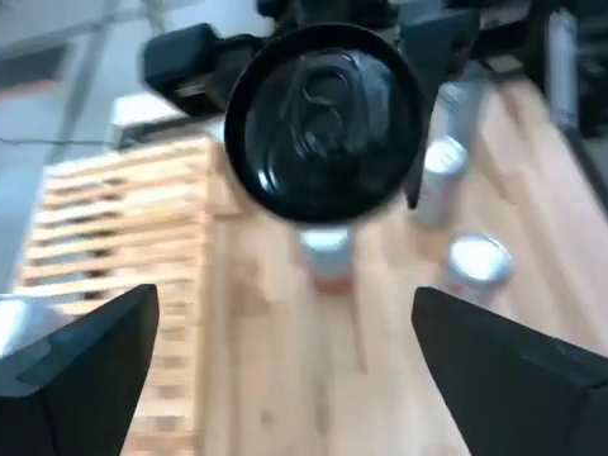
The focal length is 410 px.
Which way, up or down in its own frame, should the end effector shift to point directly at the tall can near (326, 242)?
down
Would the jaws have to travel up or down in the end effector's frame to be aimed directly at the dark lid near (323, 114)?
up
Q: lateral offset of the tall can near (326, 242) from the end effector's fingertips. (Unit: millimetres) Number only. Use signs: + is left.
-75
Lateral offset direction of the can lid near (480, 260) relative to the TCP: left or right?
right
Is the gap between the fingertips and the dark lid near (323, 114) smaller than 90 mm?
yes
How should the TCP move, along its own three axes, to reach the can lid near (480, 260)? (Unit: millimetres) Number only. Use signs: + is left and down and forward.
-218, 109, 275
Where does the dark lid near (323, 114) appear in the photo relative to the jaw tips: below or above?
above
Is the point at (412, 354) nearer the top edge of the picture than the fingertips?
no
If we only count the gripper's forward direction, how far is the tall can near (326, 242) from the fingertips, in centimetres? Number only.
33.5
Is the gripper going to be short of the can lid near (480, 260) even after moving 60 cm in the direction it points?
no
